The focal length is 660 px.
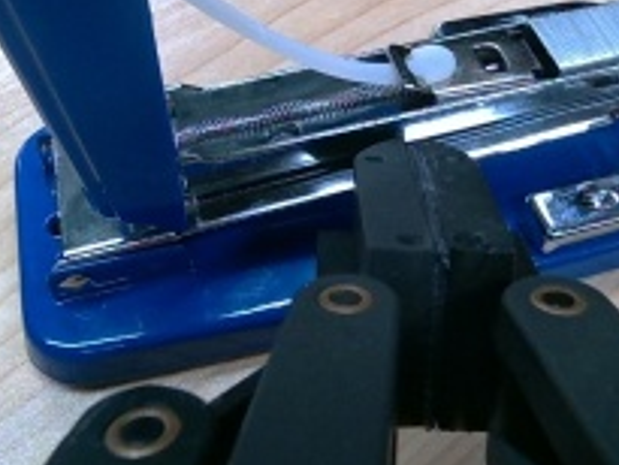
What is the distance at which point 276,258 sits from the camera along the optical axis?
0.110 meters

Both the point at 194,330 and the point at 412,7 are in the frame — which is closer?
the point at 194,330

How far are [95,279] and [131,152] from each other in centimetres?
2.9

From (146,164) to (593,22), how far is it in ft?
0.252

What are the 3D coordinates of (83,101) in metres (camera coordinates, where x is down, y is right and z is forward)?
(-0.015, -0.025, 0.073)

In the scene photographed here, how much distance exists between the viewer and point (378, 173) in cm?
7.8

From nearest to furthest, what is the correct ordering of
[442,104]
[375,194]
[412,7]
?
[375,194]
[442,104]
[412,7]

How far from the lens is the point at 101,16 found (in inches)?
2.65

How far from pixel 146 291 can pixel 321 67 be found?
4.5 cm

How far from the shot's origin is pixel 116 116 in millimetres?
76

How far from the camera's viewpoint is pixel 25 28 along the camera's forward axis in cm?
6.7

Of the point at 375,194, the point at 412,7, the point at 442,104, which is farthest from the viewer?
the point at 412,7

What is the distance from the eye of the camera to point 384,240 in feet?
0.206

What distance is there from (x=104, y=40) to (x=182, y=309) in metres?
0.048

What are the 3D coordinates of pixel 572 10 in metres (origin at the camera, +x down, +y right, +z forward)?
(-0.038, 0.045, 0.108)

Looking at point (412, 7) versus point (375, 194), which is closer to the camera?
point (375, 194)

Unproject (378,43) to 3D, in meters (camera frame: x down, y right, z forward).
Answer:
(-0.045, 0.016, 0.152)

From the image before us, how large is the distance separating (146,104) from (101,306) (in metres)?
0.042

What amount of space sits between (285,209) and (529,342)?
0.198ft

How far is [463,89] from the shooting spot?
10.5cm

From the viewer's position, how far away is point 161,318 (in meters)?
0.105

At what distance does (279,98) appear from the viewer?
10.3cm

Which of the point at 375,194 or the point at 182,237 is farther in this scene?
the point at 182,237
